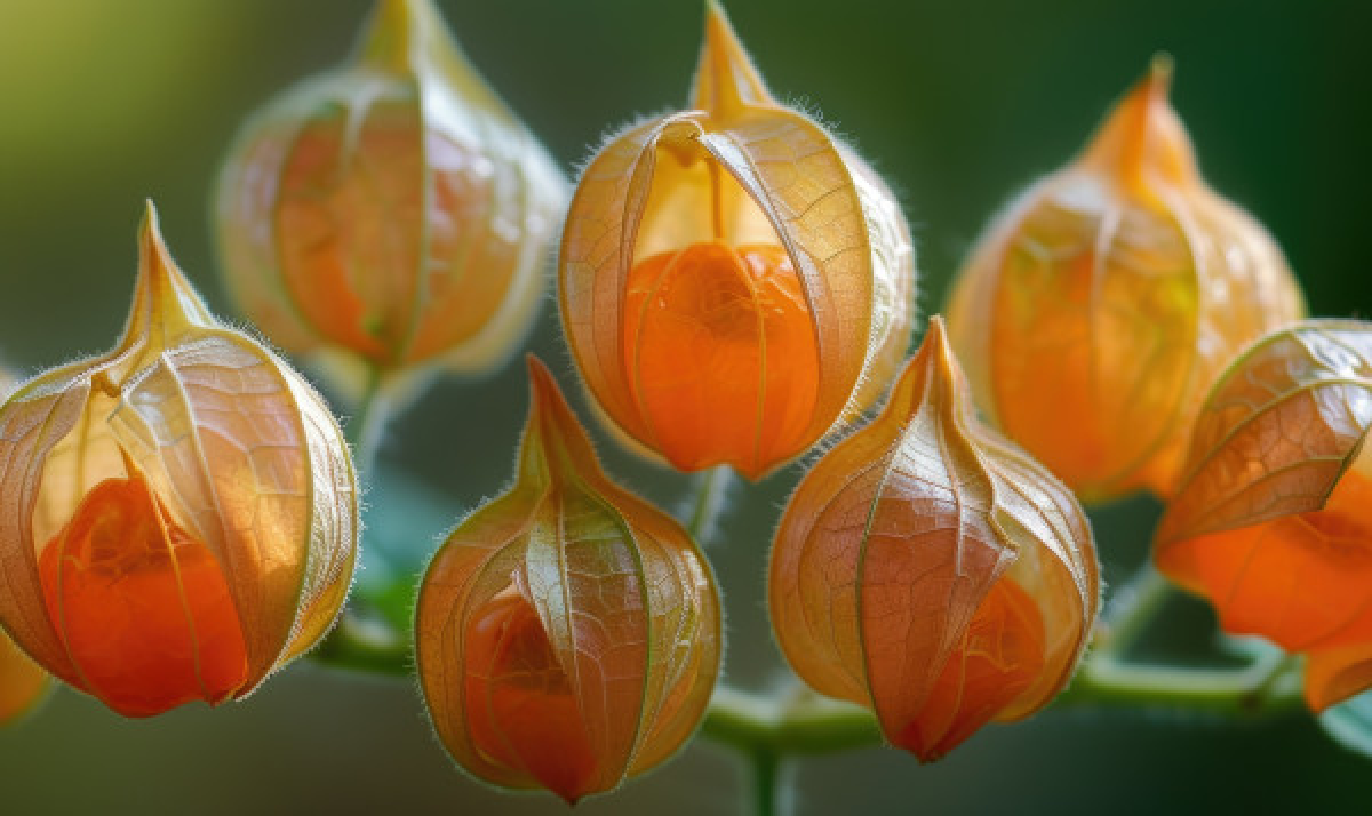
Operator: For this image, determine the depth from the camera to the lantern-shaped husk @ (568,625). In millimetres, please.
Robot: That's 241 mm.
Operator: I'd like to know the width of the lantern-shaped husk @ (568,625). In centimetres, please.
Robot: Just about 2.9 cm.
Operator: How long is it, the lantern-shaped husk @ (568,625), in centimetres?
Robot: I'd say 4.2 cm.
